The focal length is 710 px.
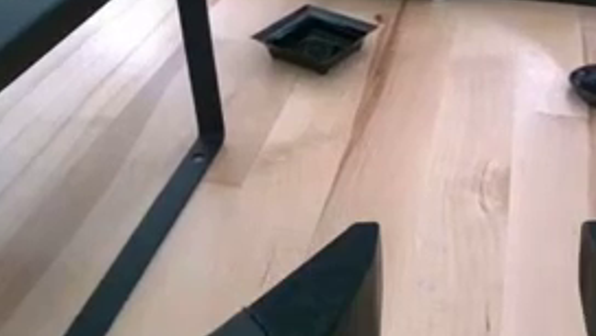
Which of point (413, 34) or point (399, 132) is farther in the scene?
point (413, 34)

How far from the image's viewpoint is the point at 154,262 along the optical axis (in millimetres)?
343

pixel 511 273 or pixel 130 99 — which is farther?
pixel 130 99

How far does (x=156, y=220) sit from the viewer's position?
1.196ft

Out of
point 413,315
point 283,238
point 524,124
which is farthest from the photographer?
point 524,124

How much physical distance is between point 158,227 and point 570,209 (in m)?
0.207

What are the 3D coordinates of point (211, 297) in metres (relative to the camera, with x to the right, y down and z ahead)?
(-0.036, 0.056, 0.323)

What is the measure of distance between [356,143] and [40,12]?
205 millimetres

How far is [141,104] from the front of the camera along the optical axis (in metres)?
0.451

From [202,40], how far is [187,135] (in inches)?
2.71

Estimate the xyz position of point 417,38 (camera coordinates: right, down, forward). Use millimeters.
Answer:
(87, -94, 505)

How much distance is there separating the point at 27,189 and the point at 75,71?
0.396 ft

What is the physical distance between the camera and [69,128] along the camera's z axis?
0.433m

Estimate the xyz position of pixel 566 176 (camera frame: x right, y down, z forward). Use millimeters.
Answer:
(147, 5, 372)

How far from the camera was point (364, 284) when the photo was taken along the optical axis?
0.086m

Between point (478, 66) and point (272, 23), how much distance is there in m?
0.158

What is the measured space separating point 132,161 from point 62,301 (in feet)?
0.328

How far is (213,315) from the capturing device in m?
0.315

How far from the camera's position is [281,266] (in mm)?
334

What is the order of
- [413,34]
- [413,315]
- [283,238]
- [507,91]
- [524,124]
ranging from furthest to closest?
[413,34], [507,91], [524,124], [283,238], [413,315]

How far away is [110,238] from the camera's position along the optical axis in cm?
35.8

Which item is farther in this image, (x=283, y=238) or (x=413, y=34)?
(x=413, y=34)

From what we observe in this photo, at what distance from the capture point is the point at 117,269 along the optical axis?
341mm
